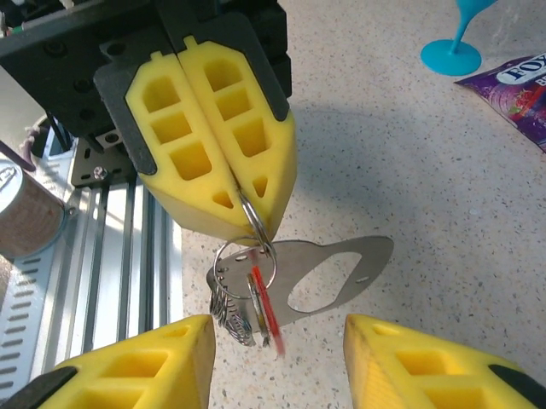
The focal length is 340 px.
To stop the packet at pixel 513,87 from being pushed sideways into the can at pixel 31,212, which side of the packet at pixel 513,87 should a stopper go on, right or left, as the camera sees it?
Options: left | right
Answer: left
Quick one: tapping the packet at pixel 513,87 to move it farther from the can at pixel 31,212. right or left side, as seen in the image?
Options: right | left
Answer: left
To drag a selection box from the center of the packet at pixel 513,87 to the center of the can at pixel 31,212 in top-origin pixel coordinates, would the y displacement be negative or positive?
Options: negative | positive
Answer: positive
